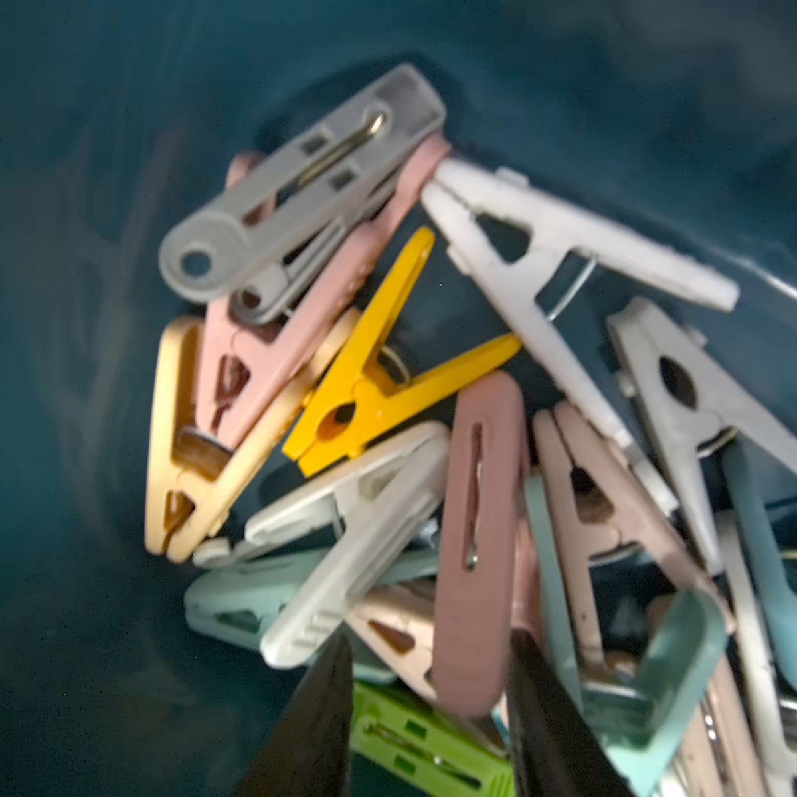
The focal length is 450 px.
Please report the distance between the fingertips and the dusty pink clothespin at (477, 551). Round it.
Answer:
Roughly 1 inch.
